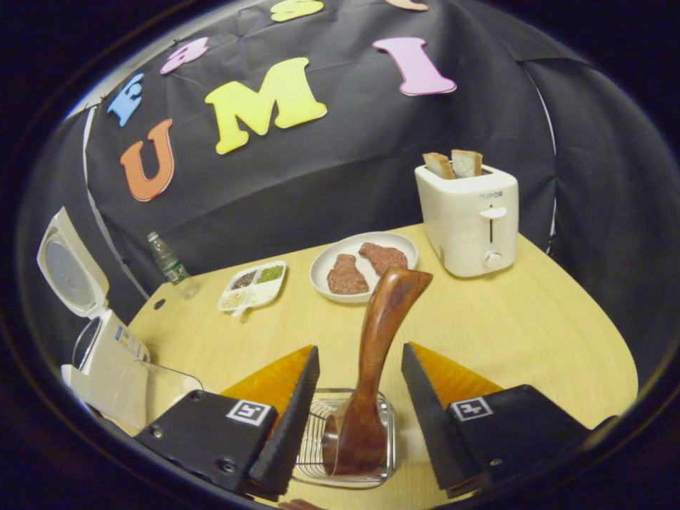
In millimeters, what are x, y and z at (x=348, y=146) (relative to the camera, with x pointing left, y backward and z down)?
(-19, -555, -336)

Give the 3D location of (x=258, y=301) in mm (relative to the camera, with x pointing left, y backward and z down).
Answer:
(165, -425, 104)

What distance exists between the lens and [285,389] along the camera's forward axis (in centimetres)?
9.1

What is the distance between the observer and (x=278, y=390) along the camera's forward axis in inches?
3.53

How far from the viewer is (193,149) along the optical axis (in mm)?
568

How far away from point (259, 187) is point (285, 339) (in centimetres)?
52.2

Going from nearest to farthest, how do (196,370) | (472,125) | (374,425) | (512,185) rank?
1. (374,425)
2. (512,185)
3. (196,370)
4. (472,125)

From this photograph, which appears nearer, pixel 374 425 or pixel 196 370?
pixel 374 425

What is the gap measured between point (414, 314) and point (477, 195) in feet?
0.663

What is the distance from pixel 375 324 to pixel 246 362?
0.288m

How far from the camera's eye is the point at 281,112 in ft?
1.700

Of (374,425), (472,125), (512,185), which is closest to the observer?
(374,425)

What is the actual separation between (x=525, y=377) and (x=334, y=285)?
0.338m

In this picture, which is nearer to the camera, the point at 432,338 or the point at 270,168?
the point at 432,338

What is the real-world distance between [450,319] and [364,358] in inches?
8.01

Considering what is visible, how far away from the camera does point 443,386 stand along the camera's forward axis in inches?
3.33

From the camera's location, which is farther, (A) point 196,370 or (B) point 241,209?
(B) point 241,209

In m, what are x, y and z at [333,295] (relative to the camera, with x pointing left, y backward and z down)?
(0.010, -0.355, 0.073)

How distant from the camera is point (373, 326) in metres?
0.116

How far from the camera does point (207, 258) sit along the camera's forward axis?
2.517 feet

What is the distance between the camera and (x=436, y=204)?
29.9cm

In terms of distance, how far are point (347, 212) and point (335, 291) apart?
0.351m

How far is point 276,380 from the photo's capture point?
100mm
